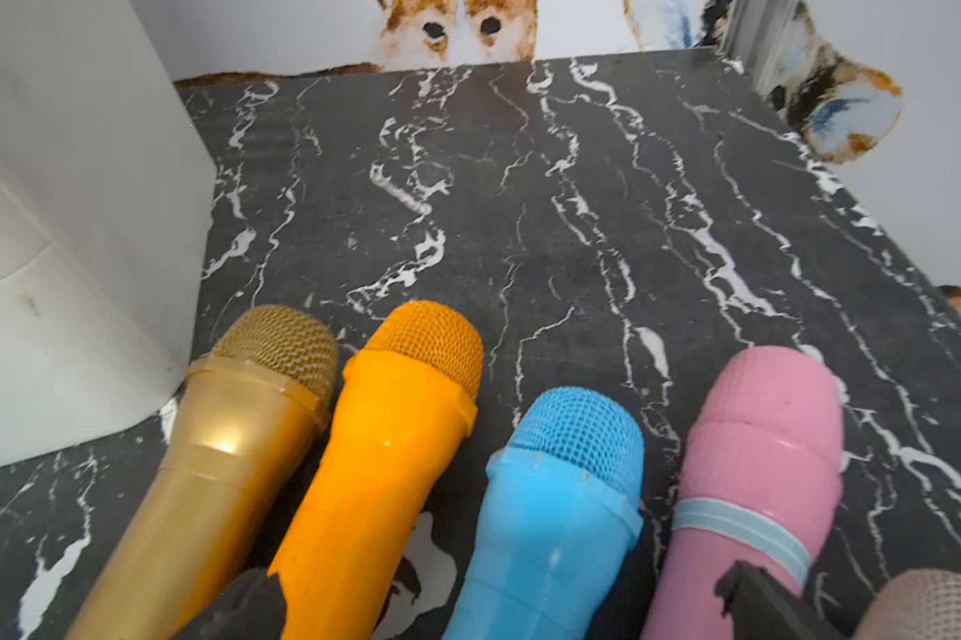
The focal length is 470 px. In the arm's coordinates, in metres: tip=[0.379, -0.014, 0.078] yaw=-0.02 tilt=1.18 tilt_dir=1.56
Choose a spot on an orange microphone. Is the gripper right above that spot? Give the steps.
Orange microphone: pixel (405, 412)
Where the gripper would land: (527, 626)
Error right in the picture ≈ -0.037 m
Error up in the picture ≈ 0.052 m
Picture right, in the arm's axes = (cos(yaw), sin(yaw)) = (cos(-0.02), sin(-0.02)) = (1.000, -0.020)
Picture up, in the arm's axes = (-sin(yaw), cos(yaw)) = (0.020, 1.000)
Move = error right × picture right + error up × picture up = -0.037 × (1.000, -0.020) + 0.052 × (0.020, 1.000) = (-0.036, 0.053) m
Goal = tip + move = (0.379, -0.014) + (-0.036, 0.053) = (0.343, 0.039) m
Distance to move = √((-0.036)² + 0.053²) = 0.064 m
Lined up (within 0.02 m)? 0.064 ≥ 0.02, so no
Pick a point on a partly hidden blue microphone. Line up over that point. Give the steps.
Partly hidden blue microphone: pixel (559, 520)
Where the gripper would land: (527, 626)
Error right in the picture ≈ 0.009 m
Error up in the picture ≈ 0.022 m
Picture right, in the arm's axes = (cos(yaw), sin(yaw)) = (cos(-0.02), sin(-0.02)) = (1.000, -0.020)
Picture up, in the arm's axes = (-sin(yaw), cos(yaw)) = (0.020, 1.000)
Move = error right × picture right + error up × picture up = 0.009 × (1.000, -0.020) + 0.022 × (0.020, 1.000) = (0.009, 0.022) m
Goal = tip + move = (0.379, -0.014) + (0.009, 0.022) = (0.388, 0.008) m
Distance to move = √(0.009² + 0.022²) = 0.024 m
Lined up before moving (within 0.02 m)? 0.024 ≥ 0.02, so no
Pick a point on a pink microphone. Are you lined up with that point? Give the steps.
Pink microphone: pixel (760, 485)
Where the gripper would land: (527, 626)
Error right in the picture ≈ 0.068 m
Error up in the picture ≈ 0.034 m
Picture right, in the arm's axes = (cos(yaw), sin(yaw)) = (cos(-0.02), sin(-0.02)) = (1.000, -0.020)
Picture up, in the arm's axes = (-sin(yaw), cos(yaw)) = (0.020, 1.000)
Move = error right × picture right + error up × picture up = 0.068 × (1.000, -0.020) + 0.034 × (0.020, 1.000) = (0.069, 0.033) m
Goal = tip + move = (0.379, -0.014) + (0.069, 0.033) = (0.448, 0.019) m
Distance to move = √(0.069² + 0.033²) = 0.076 m
Lined up (within 0.02 m)? 0.076 ≥ 0.02, so no
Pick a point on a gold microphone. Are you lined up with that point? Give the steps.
Gold microphone: pixel (251, 418)
Where the gripper would land: (527, 626)
Error right in the picture ≈ -0.087 m
Error up in the picture ≈ 0.053 m
Picture right, in the arm's axes = (cos(yaw), sin(yaw)) = (cos(-0.02), sin(-0.02)) = (1.000, -0.020)
Picture up, in the arm's axes = (-sin(yaw), cos(yaw)) = (0.020, 1.000)
Move = error right × picture right + error up × picture up = -0.087 × (1.000, -0.020) + 0.053 × (0.020, 1.000) = (-0.086, 0.055) m
Goal = tip + move = (0.379, -0.014) + (-0.086, 0.055) = (0.293, 0.041) m
Distance to move = √((-0.086)² + 0.055²) = 0.102 m
Lined up (within 0.02 m)? 0.102 ≥ 0.02, so no
